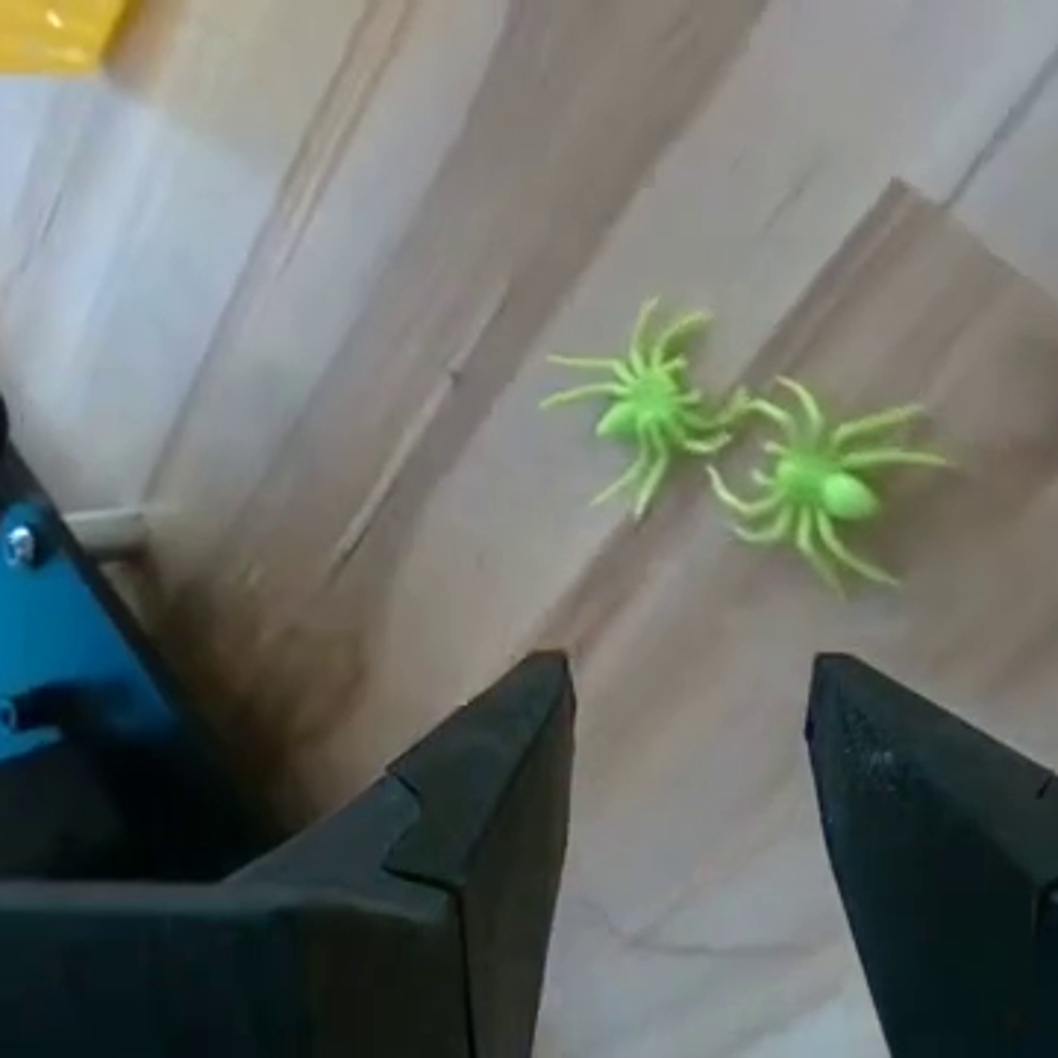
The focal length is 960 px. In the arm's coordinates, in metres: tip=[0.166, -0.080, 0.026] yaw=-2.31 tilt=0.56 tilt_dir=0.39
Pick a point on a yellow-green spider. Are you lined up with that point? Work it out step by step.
Yellow-green spider: pixel (821, 495)
Going straight down, the gripper lands at: (815, 634)
Offset right in the picture ~ 0.002 m
Offset up in the picture ~ 0.022 m
Picture right, in the arm's axes = (cos(yaw), sin(yaw)) = (cos(-2.31), sin(-2.31)) = (-0.674, -0.739)
Picture up, in the arm's axes = (-sin(yaw), cos(yaw)) = (0.739, -0.674)
Move = offset right * picture right + offset up * picture up = 0.002 * (-0.674, -0.739) + 0.022 * (0.739, -0.674) = (0.015, -0.016) m
New position = tip + move = (0.166, -0.080) + (0.015, -0.016) = (0.181, -0.096) m
Distance to move = sqrt(0.015**2 + (-0.016)**2) = 0.022 m
Lined up (within 0.02 m)? 0.022 >= 0.02, so no
